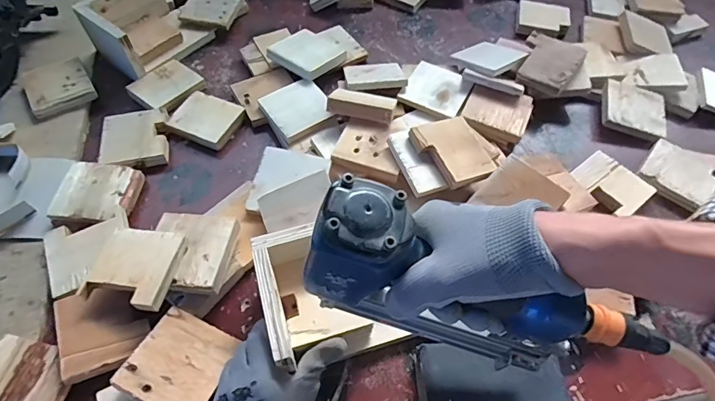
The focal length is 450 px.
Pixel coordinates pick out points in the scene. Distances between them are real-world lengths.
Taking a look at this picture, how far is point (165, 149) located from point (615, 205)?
60.0 centimetres

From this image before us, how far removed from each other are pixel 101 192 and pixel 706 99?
0.881m

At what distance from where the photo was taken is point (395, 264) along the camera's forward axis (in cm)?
29.5

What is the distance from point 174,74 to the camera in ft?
2.251

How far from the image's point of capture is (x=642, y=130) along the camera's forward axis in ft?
2.104

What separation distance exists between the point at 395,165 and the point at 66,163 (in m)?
0.438

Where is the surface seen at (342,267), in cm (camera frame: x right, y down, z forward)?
(-1.0, 4.5, 29.8)

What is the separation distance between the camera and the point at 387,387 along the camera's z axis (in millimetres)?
460

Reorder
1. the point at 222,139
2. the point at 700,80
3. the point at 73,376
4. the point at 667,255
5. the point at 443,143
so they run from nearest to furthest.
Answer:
the point at 667,255 < the point at 73,376 < the point at 443,143 < the point at 222,139 < the point at 700,80

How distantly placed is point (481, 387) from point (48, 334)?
447mm

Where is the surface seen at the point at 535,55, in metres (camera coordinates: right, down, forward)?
(0.270, -0.220, 0.681)

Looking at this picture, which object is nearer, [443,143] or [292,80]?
[443,143]

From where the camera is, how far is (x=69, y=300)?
0.468 metres

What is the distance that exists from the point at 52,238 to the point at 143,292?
0.170 m

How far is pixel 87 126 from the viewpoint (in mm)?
644

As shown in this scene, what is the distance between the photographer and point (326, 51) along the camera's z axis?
71.1 centimetres

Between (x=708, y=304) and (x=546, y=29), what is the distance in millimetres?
635

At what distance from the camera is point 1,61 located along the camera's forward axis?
0.648 metres

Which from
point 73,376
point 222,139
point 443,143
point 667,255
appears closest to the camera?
point 667,255

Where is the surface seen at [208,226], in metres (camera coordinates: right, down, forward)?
(-0.167, 0.029, 0.503)

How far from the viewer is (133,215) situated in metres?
0.565

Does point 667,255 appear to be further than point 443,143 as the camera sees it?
No

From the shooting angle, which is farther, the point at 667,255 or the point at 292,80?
the point at 292,80
